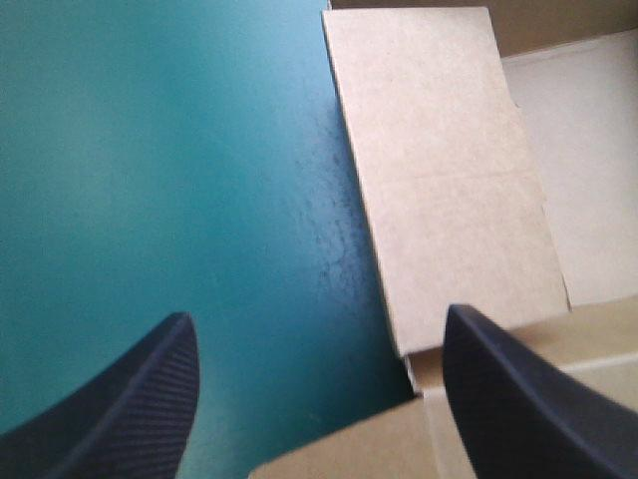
Operator: If you measured from the camera, would point (209, 102) or point (426, 297) be closer?
Robot: Point (426, 297).
Operator: Tell me the distance from the camera to point (422, 344).
Robot: About 21.9 centimetres.
Operator: Tell me how far it is between point (56, 434) and point (426, 297).
Robot: About 17.6 centimetres.
Operator: I'd like to know which is nearer the camera: point (566, 190) or point (392, 147).
Robot: Point (392, 147).
Operator: I want to know how far point (376, 310) is from the camera.
Robot: About 33.5 centimetres.
Operator: From this vantage point, how far off is point (56, 434)?
Robot: About 7.1 centimetres.
